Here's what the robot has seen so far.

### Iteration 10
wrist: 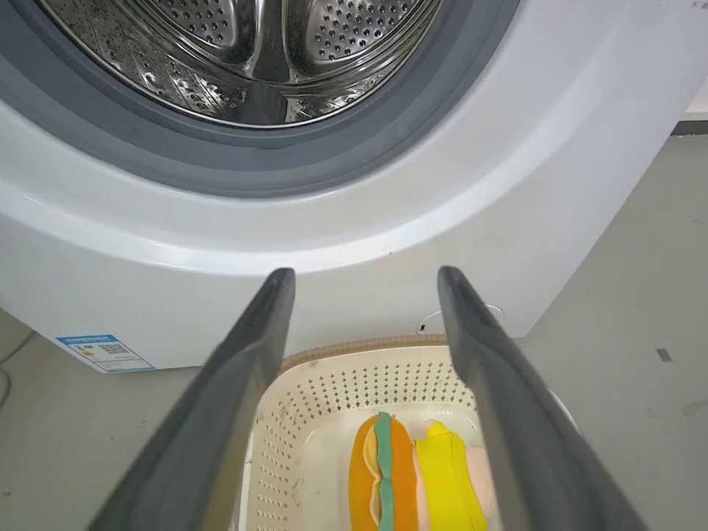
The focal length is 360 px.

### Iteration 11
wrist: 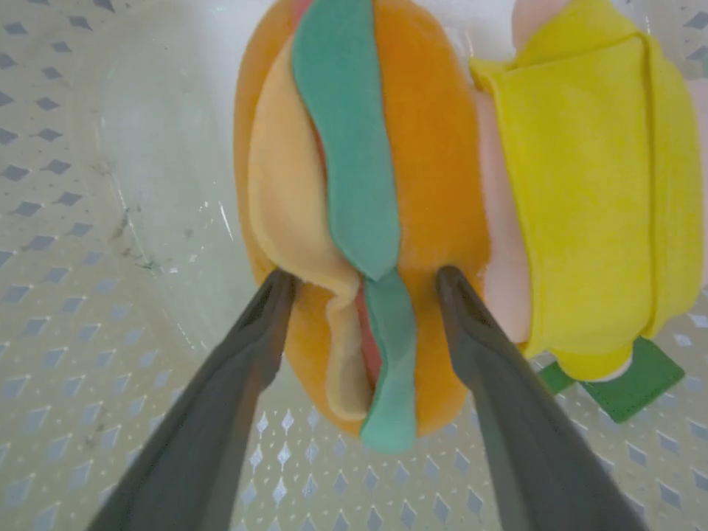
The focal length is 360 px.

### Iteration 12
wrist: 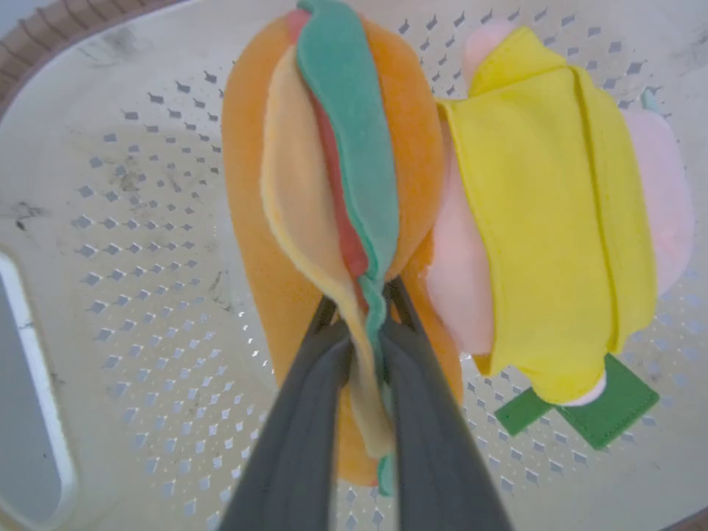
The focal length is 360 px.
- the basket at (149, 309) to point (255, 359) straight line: 9.3 cm
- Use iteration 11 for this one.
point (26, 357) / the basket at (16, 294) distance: 2.1 cm
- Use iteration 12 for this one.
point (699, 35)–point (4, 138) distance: 25.9 cm
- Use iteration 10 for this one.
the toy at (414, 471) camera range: 37.5 cm
